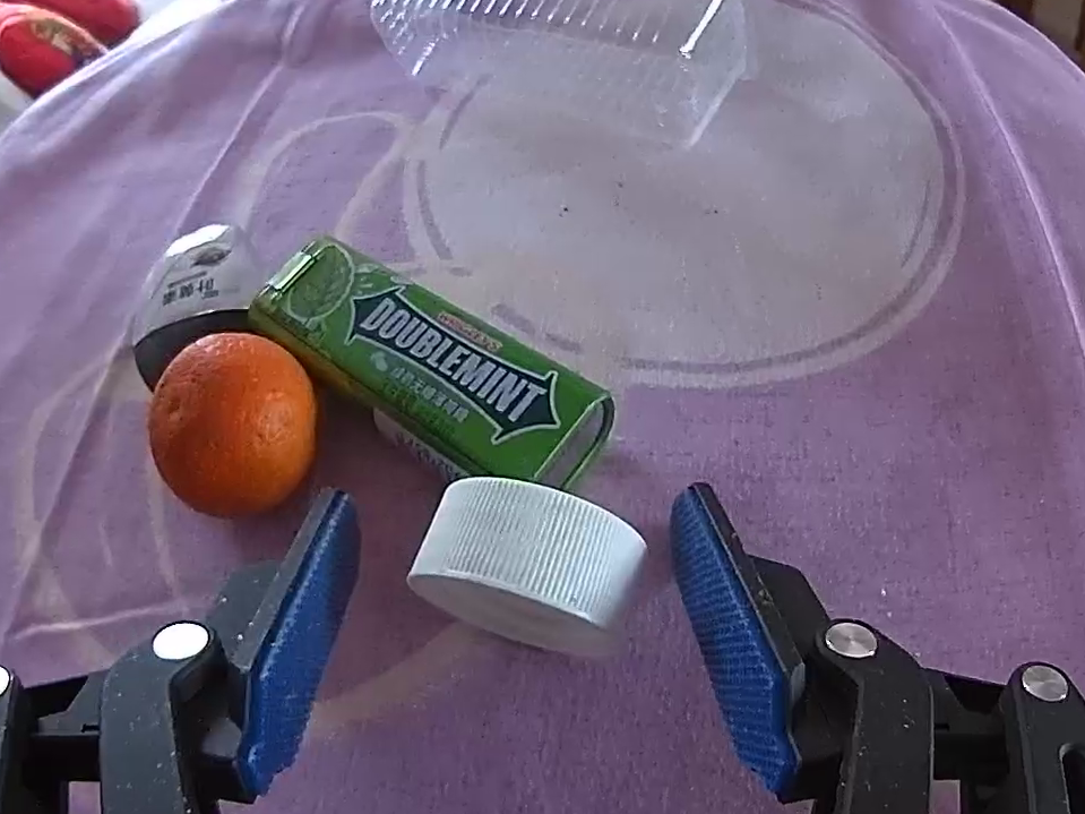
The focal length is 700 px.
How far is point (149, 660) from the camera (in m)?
0.067
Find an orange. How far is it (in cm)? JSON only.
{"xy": [234, 421], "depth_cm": 12.6}
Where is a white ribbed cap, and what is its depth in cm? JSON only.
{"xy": [526, 563], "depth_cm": 9.9}
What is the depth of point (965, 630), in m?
0.099
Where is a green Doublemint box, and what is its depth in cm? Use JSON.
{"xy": [437, 375], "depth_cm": 13.4}
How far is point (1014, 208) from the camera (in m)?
0.147
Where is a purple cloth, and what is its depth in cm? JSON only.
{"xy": [900, 488], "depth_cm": 11.9}
